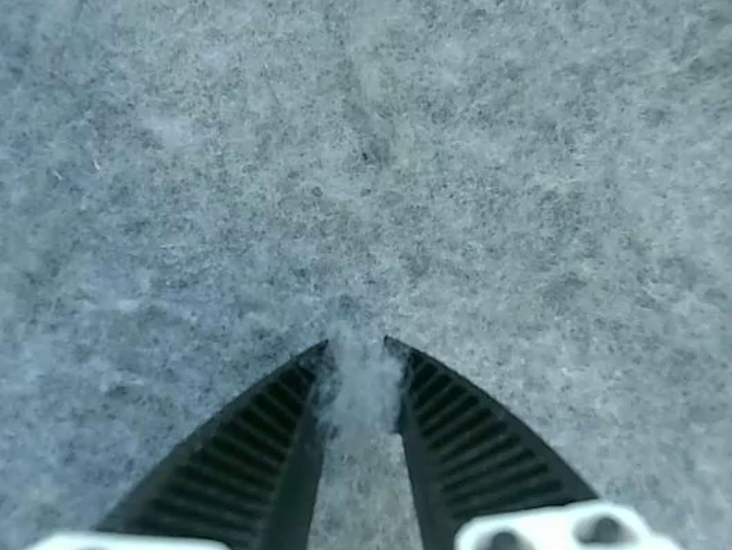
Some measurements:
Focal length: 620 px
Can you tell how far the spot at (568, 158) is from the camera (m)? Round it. 0.14 metres.
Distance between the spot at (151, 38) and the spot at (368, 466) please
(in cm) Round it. 11 centimetres.
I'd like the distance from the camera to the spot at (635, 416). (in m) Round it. 0.13 metres.
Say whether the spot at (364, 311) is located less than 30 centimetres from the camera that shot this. Yes.
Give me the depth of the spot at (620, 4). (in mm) 142 millimetres.
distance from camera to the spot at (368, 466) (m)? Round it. 0.14 metres.
